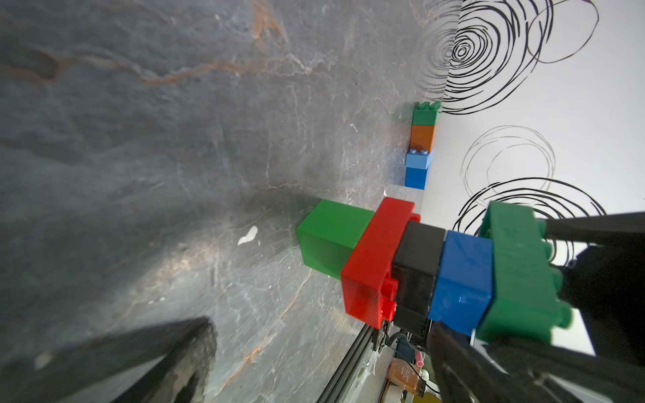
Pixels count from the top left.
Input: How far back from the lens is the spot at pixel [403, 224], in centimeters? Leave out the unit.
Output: 12
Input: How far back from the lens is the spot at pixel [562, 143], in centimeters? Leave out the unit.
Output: 53
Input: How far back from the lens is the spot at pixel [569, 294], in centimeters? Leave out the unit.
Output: 14
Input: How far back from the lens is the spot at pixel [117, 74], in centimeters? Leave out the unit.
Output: 6
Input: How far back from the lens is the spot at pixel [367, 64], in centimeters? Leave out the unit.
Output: 17
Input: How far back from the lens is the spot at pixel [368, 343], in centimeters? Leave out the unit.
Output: 37
